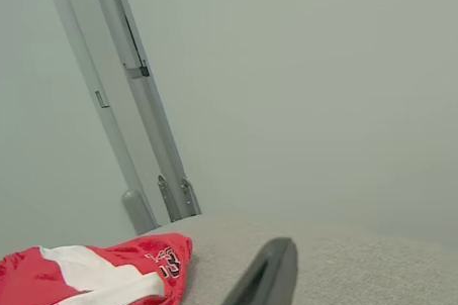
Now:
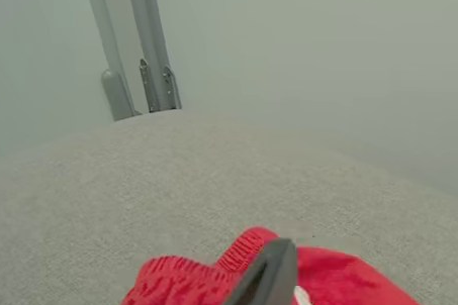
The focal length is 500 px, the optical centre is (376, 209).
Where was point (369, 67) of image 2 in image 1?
[378, 142]
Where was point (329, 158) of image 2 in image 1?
[353, 236]
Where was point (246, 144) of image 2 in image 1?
[267, 237]
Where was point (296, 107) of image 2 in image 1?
[313, 194]
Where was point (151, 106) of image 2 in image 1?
[172, 217]
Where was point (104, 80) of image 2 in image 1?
[125, 200]
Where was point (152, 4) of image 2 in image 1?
[162, 122]
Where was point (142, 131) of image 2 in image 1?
hidden
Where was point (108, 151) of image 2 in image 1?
hidden
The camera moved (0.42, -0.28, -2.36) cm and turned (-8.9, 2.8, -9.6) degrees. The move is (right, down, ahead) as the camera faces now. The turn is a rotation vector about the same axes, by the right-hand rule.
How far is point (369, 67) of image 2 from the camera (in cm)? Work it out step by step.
Match in image 1: (378, 142)
Lens distortion: small
With the camera's turn undone = (378, 142) rotated by (8.9, -2.8, 9.6) degrees = (371, 60)
Shift in y = 60 − 67 = -7 px, too small to triangulate
Depth by eye ≈ 79.6 cm
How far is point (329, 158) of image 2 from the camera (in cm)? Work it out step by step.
Match in image 1: (353, 236)
Lens distortion: small
With the camera's turn undone = (353, 236) rotated by (8.9, -2.8, 9.6) degrees = (331, 152)
Shift in y = 152 − 158 = -6 px, too small to triangulate
Depth by eye ≈ 50.6 cm
